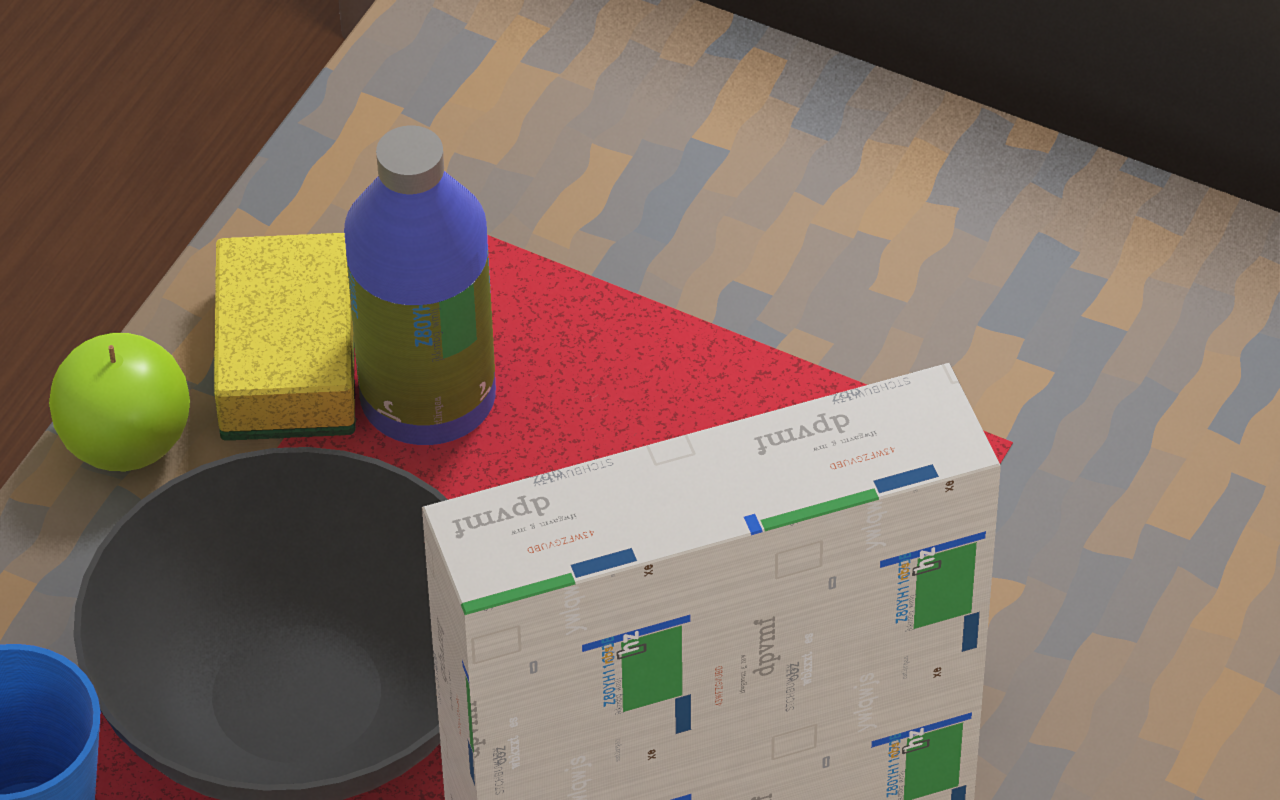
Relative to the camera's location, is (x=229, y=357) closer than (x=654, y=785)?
No

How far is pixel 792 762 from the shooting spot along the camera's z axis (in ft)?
6.261

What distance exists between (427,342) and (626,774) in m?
0.312

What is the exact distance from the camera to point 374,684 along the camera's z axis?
207.8cm

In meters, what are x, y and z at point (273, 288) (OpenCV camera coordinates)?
(-0.174, -0.053, 2.186)

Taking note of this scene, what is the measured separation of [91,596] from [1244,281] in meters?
0.587

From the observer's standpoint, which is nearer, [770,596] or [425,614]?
[770,596]

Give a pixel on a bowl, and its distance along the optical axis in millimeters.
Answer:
[268,626], 2099 millimeters

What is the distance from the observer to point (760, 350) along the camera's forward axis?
220.5cm

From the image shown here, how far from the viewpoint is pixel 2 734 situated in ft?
6.637

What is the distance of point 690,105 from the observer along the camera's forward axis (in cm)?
230.8

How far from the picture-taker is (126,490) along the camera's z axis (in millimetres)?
2156

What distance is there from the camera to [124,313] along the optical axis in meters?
3.047

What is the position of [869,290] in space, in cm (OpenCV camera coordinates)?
(11.1, -5.3, 222.9)

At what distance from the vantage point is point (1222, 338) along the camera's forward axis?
7.242ft

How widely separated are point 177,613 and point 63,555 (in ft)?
0.251

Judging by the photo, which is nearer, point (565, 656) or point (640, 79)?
point (565, 656)

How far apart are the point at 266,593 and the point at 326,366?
0.118m
